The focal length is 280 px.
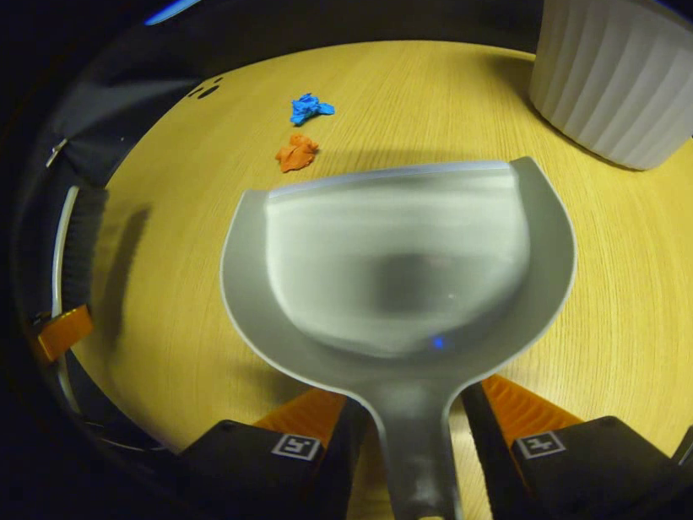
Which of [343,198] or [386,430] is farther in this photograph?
[343,198]

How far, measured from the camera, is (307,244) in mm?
179

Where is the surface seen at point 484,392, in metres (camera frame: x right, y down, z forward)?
(0.059, 0.071, 0.098)

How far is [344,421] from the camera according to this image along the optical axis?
0.094m

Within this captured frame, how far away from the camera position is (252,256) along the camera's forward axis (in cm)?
17.4

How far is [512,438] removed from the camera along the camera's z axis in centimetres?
6.1

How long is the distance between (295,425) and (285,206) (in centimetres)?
15.7

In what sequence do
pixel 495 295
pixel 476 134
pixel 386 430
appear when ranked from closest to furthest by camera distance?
pixel 386 430 → pixel 495 295 → pixel 476 134

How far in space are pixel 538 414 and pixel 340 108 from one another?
12.69 inches

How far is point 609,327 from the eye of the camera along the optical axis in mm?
109

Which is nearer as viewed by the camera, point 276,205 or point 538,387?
point 538,387

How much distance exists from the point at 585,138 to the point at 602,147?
0.74 inches

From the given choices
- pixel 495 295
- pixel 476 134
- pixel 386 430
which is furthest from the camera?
pixel 476 134

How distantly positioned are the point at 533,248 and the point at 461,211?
5.4cm

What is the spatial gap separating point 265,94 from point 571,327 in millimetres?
462

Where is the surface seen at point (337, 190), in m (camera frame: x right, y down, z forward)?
(-0.008, -0.054, 0.182)

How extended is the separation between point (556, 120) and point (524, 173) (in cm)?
11.3

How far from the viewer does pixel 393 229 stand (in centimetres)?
16.8

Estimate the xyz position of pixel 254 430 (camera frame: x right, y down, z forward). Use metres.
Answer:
(-0.040, 0.070, 0.078)

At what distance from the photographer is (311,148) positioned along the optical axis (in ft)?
0.702

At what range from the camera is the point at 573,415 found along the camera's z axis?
0.060 metres

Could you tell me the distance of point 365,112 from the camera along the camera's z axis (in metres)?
0.235

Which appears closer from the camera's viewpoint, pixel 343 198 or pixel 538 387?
pixel 538 387
